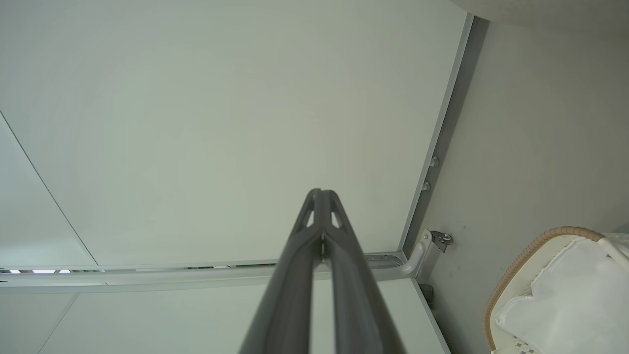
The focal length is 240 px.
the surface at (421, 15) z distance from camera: 54 cm
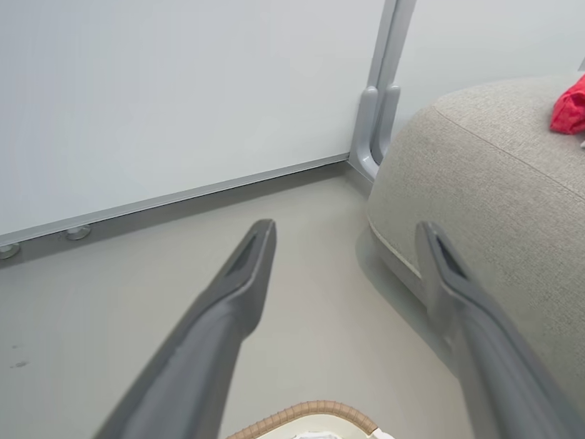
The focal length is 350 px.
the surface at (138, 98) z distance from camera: 51 cm
